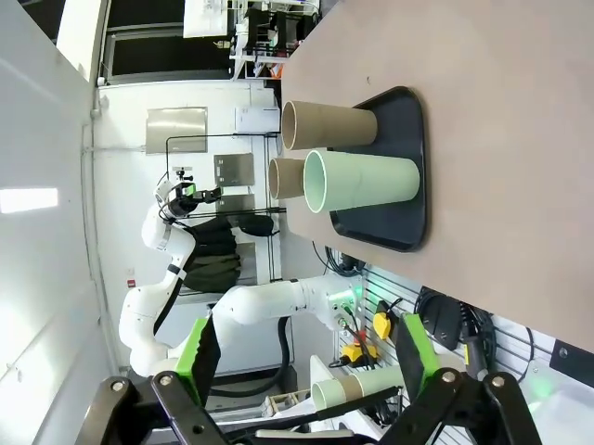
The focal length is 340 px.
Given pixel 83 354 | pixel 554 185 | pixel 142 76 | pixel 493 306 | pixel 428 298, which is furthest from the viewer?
pixel 142 76

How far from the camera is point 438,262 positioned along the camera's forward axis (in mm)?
457

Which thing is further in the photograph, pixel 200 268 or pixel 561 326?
pixel 200 268

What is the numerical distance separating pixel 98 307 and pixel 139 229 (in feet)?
3.786

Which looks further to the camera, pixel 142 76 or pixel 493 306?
pixel 142 76

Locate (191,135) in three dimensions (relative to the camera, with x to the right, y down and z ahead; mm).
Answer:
(-1372, -1292, 4064)

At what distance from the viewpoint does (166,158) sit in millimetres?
4012

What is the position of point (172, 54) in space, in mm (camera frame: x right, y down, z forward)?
(-1721, -2484, 3914)

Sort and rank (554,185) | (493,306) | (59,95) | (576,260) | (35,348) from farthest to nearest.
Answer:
(59,95) > (35,348) > (493,306) > (554,185) > (576,260)

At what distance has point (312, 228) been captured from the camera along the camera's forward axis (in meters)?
0.950

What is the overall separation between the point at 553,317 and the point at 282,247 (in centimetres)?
426.3

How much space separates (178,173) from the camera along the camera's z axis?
95.4cm

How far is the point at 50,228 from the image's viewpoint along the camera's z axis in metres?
2.521

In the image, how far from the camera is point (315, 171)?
0.494 m

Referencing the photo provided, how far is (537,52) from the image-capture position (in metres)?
0.249

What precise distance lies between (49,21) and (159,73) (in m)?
1.818

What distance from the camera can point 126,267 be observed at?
400.9cm

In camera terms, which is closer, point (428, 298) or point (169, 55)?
point (428, 298)

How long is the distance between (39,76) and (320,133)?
2.935 m

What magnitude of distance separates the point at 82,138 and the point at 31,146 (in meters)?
1.401

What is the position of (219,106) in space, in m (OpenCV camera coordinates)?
(-1.035, -1.709, 4.126)

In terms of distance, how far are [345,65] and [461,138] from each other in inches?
14.89

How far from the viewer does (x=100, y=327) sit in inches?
147.51
